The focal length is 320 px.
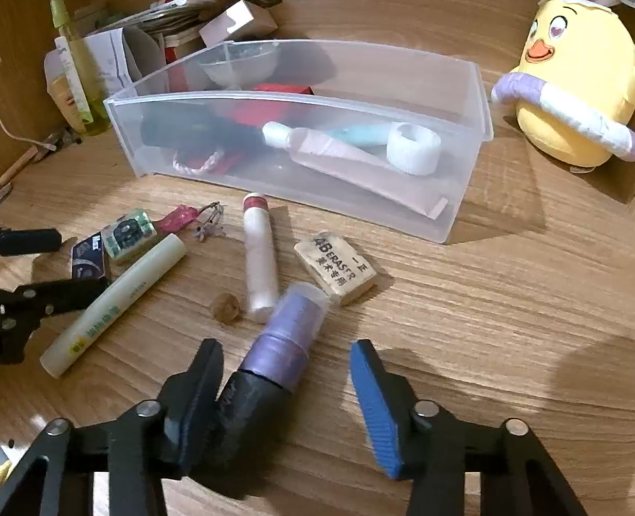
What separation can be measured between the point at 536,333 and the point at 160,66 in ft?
1.45

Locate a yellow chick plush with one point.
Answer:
[583,76]

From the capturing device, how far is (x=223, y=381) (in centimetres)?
12.5

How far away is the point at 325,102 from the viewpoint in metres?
0.14

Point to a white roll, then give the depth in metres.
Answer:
(413, 146), 0.136 metres

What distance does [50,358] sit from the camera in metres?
0.11

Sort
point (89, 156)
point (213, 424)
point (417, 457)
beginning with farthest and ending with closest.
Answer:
1. point (89, 156)
2. point (213, 424)
3. point (417, 457)

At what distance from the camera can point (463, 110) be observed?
24.2 centimetres

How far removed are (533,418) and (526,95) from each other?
0.23 m

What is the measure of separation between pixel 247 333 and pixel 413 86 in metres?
0.25

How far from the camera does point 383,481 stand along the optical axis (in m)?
0.10

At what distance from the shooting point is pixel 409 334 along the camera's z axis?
5.47 inches

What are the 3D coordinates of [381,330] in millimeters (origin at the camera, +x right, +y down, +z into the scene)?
(30, 33, 141)

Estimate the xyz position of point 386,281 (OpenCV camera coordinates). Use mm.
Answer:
(35, 12, 159)

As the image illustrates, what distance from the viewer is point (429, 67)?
0.23 m

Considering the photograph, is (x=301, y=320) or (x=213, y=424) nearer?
(x=213, y=424)

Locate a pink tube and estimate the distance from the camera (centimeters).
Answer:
(340, 160), 16.0 centimeters

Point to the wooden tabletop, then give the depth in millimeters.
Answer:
(469, 339), 134 millimeters

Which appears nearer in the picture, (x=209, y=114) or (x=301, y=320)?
(x=301, y=320)

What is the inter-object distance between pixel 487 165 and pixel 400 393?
22.2cm

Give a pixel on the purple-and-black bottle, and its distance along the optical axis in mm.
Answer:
[277,360], 111 mm

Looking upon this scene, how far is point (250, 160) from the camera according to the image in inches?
7.38

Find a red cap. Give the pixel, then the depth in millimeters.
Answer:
(255, 203), 182 millimeters
